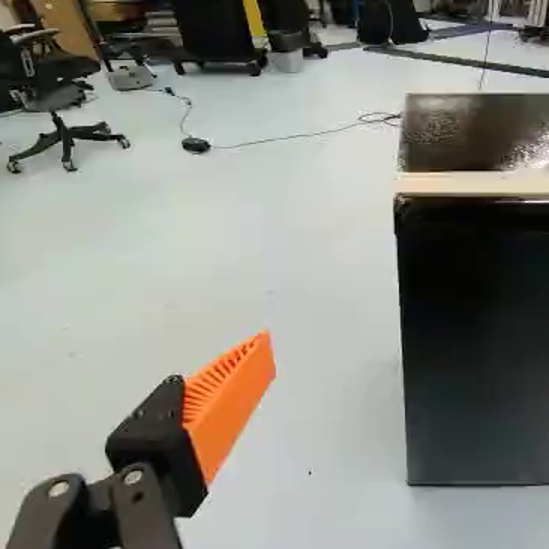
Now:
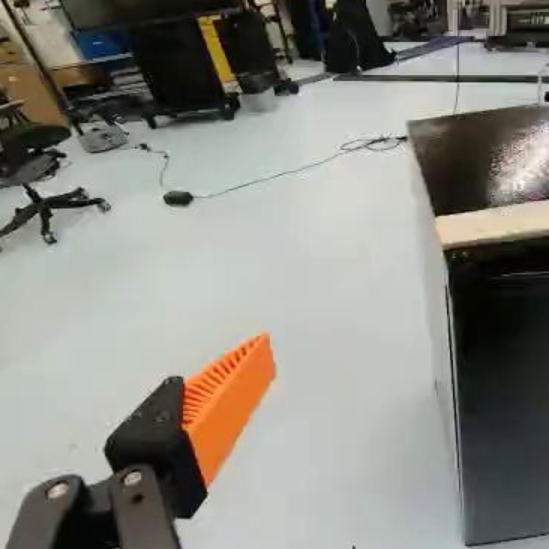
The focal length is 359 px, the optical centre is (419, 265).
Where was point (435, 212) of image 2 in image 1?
[399, 168]
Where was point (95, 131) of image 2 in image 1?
[123, 69]
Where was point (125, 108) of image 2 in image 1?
[155, 50]
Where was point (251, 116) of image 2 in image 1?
[277, 74]
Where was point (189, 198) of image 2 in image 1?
[207, 147]
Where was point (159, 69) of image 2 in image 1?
[193, 16]
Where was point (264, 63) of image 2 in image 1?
[297, 23]
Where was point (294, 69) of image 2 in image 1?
[326, 34]
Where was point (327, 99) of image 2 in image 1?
[355, 69]
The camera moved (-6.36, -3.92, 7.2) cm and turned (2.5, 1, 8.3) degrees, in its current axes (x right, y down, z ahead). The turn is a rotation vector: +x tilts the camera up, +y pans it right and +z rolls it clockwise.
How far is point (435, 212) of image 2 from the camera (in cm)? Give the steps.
Match in image 1: (399, 168)
Lens distortion: small
Without the rotation = (399, 168) rotated by (-2.5, -1, -8.3) degrees = (380, 189)
Shift in x = 380 - 435 = -55 px
Pixels from centre = 380 - 419 = -39 px
Depth = (focal length * move right - pixels from centre * move ahead) / shift = (359 * (-6.36) - (-39) * 7.2) / (-55) = (-2283.24 - (-280.8)) / (-55) = -2002.44 / (-55) = 36.4 cm
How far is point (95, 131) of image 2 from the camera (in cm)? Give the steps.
Match in image 1: (123, 69)
Lens distortion: too large to triangulate
Depth ~ 328.8 cm
